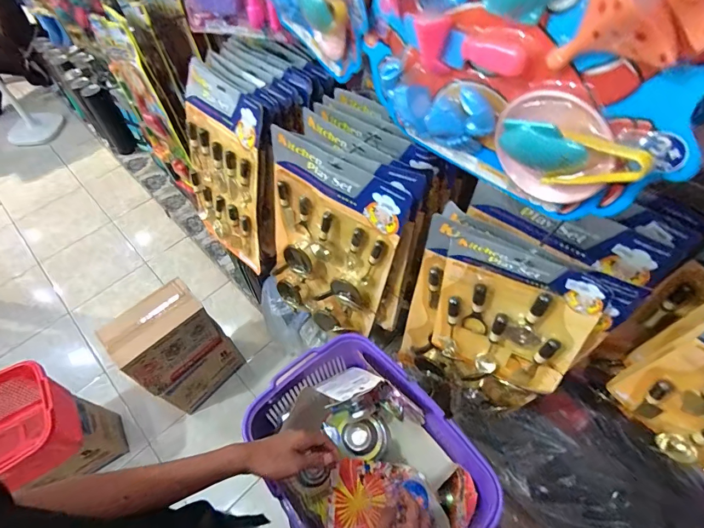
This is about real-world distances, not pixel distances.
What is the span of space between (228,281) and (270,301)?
71.9 centimetres

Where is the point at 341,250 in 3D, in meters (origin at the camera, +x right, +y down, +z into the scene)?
(-0.020, -0.028, 0.752)

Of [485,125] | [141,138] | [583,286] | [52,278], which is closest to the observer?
[485,125]

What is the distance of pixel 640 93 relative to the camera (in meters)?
0.232

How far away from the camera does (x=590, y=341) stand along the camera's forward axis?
0.548 m

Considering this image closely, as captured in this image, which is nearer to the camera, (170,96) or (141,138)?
(170,96)

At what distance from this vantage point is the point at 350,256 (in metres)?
0.749

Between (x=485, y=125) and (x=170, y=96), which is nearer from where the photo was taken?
(x=485, y=125)

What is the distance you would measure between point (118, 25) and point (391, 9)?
1068 mm

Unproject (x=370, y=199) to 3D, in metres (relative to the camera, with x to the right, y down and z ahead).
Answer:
(0.031, -0.109, 0.640)

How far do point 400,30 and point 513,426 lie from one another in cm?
93.9

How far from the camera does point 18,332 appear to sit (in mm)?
1900

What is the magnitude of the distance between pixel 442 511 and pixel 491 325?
365 millimetres

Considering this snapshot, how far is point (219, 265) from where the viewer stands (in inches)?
77.16

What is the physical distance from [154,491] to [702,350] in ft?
2.249

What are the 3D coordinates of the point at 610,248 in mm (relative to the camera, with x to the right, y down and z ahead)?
(367, -22, 542)

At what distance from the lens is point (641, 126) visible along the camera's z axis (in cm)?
24.0

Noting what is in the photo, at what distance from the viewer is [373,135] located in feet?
2.162

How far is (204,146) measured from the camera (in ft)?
2.967

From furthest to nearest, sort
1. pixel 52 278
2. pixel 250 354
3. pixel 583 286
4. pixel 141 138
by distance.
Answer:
pixel 141 138, pixel 52 278, pixel 250 354, pixel 583 286

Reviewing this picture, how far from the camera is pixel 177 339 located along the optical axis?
1.210 m

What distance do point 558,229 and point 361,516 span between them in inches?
23.60
